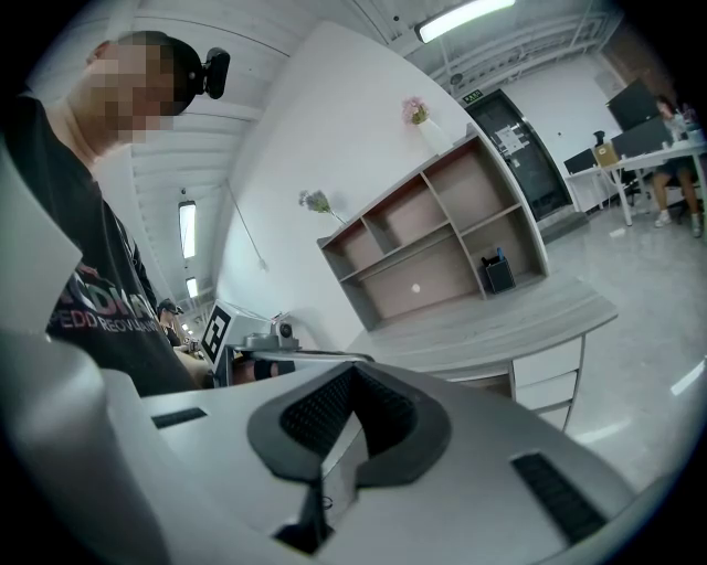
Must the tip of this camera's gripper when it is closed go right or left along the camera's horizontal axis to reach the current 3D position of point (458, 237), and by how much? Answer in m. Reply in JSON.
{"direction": "right", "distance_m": 0.368}

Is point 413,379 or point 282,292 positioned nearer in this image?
point 413,379

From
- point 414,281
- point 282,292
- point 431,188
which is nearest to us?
point 431,188

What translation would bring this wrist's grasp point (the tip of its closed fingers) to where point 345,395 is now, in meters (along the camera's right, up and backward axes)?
(0.002, -0.018, 0.016)

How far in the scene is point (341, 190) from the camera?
81.4 cm

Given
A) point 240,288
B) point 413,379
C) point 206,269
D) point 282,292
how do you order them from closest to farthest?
point 413,379
point 282,292
point 240,288
point 206,269

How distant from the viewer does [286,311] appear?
1.542 meters

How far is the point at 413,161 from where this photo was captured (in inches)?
23.26

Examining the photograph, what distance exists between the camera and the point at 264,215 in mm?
1261

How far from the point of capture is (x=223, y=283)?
264.2cm

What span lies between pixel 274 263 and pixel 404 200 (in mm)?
1197

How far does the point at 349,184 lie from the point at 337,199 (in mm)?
105

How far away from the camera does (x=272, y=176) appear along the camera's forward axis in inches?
41.95

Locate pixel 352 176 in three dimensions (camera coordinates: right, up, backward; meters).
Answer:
(-0.005, 0.524, -0.754)

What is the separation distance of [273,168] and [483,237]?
4.524 feet

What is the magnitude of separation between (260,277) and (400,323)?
5.030 ft

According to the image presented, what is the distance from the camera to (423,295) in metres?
0.729

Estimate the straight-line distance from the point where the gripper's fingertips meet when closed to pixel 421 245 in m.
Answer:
0.658

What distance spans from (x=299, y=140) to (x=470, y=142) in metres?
0.949

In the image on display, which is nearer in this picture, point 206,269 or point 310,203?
point 310,203

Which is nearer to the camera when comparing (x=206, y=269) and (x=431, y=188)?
(x=431, y=188)

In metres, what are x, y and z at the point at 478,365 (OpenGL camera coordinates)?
(0.294, -0.202, -0.312)

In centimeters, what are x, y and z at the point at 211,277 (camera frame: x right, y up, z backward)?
(-326.8, 6.2, -313.6)

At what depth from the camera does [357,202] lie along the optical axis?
0.792 m

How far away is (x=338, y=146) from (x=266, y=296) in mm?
1564

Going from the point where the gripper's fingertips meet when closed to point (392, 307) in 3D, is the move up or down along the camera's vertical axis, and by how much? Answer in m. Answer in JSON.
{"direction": "down", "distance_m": 0.088}

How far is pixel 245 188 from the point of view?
1312 mm
